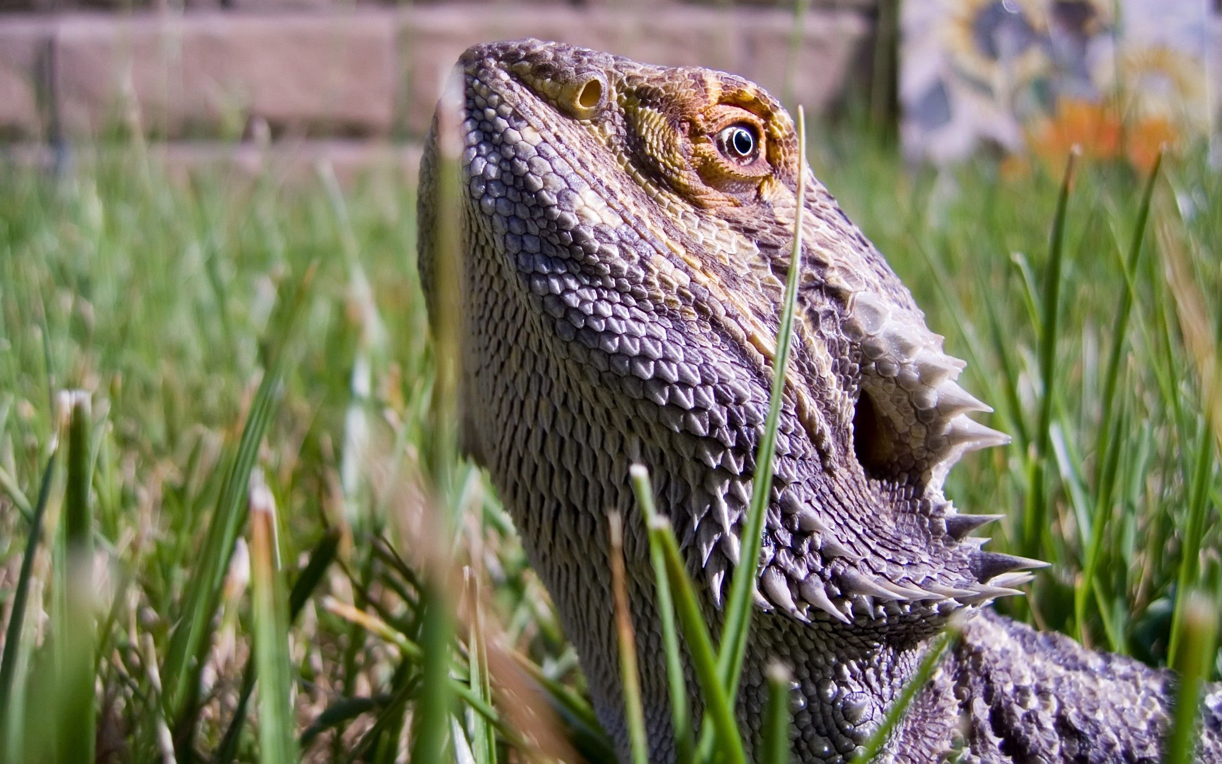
depth of the grass blade at (762, 459)	0.091 m
the surface at (822, 381) depth value	0.105 m
distance camera to the surface at (820, 418)	0.104 m
the surface at (596, 189) z-depth	0.103 m
the surface at (754, 332) camera range	0.103 m
Euclidean the grass blade at (762, 459)–the surface at (820, 418)	0.014 m
